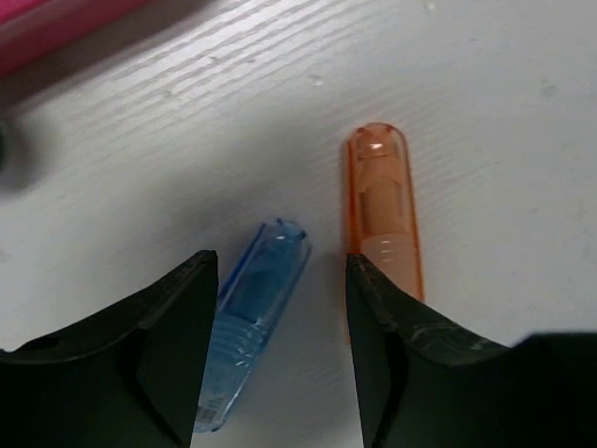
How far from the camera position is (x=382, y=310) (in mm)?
96

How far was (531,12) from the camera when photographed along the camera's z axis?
0.154 metres

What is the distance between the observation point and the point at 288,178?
0.160 m

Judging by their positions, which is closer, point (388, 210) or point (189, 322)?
point (189, 322)

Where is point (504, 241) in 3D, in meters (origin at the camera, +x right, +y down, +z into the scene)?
(0.079, 0.007, 0.175)

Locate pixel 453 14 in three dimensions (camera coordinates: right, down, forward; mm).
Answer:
(52, -71, 152)

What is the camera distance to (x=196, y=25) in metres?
0.144

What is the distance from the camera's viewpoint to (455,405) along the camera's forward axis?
0.169 feet

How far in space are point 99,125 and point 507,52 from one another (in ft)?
0.463

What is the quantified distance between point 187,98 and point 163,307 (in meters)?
0.080

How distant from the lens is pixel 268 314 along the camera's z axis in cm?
16.1

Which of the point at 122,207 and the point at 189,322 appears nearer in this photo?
the point at 189,322

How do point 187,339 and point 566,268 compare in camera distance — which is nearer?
point 187,339

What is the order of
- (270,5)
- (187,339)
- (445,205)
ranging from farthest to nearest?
1. (445,205)
2. (270,5)
3. (187,339)

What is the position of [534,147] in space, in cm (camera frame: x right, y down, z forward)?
(8.7, -2.8, 16.6)

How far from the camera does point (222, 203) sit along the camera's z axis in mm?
159

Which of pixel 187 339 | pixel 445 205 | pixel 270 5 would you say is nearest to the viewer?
pixel 187 339

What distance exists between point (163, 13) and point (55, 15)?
0.117ft

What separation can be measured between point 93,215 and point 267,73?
76 mm

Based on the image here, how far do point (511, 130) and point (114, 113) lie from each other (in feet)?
0.453

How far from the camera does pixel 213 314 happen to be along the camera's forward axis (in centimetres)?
14.6

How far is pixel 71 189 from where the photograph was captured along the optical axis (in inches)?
5.99

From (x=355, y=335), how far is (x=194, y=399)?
46mm
